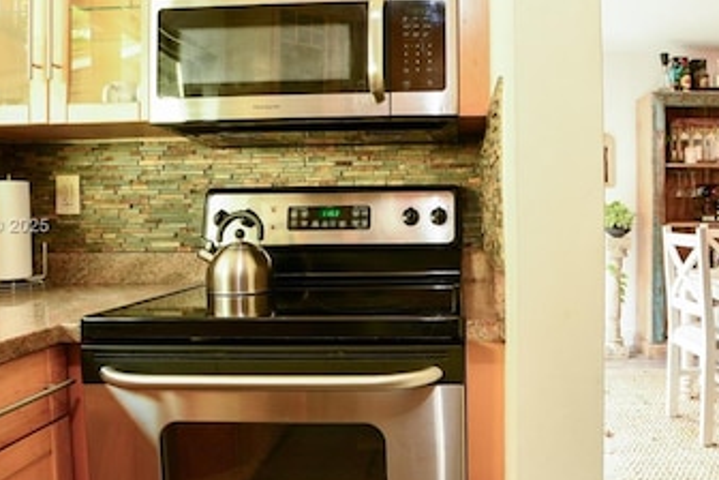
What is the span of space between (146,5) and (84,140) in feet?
1.74

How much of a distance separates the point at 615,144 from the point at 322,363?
4009 mm

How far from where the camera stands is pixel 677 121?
13.8ft

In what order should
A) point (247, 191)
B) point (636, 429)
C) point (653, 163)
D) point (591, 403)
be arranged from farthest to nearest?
point (653, 163), point (636, 429), point (247, 191), point (591, 403)

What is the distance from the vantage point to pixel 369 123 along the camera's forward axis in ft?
4.81

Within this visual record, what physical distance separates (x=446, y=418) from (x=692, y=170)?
4.10 meters

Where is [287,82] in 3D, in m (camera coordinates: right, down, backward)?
(-0.16, -0.37, -1.44)

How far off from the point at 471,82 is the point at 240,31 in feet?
1.83

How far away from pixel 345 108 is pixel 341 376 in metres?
0.64

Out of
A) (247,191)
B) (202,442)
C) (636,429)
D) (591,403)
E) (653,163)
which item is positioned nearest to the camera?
(591,403)

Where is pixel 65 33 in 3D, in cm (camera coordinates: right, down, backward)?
(-70, -51, -158)

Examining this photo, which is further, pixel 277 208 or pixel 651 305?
pixel 651 305

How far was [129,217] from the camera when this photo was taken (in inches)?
73.0

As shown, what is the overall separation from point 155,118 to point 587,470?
1.22 metres

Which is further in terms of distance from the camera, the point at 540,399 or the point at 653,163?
the point at 653,163

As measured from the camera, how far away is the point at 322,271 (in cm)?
163

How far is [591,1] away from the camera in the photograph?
30.1 inches

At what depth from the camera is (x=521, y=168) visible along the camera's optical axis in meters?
0.79

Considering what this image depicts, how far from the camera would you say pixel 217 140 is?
1714mm

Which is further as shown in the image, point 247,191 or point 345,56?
point 247,191

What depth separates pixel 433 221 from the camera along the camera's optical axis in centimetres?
157

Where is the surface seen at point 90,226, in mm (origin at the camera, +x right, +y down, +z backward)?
(-756, -43, -1875)

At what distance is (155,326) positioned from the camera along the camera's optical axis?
3.76 feet
